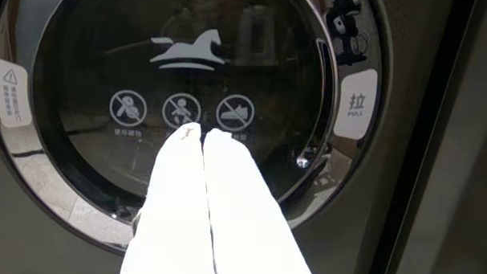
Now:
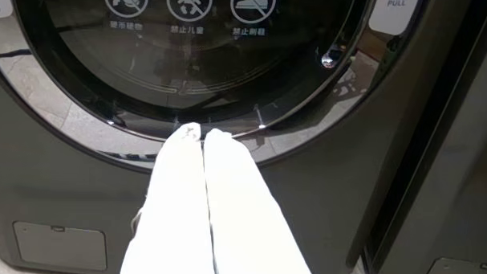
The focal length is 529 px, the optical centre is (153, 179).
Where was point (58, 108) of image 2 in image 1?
[65, 202]
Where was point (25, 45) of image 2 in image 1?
[39, 146]
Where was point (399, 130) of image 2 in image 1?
[371, 221]
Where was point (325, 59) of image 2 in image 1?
[300, 160]
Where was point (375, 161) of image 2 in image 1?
[352, 249]
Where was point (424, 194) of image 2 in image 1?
out of view
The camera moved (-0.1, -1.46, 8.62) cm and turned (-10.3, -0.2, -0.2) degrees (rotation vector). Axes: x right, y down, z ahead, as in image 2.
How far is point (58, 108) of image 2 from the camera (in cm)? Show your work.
Match in image 1: (65, 202)
Lens distortion: small
Corrected for the turn = (65, 202) rotated by (10.3, 0.2, 0.2) degrees = (66, 106)
Disparity in x = 66 - 58 = 8 px, too small to triangulate
Depth by eye ≈ 70.9 cm
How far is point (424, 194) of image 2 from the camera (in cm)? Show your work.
Match in image 1: out of view, so can't triangulate
Depth by eye ≈ 79.7 cm
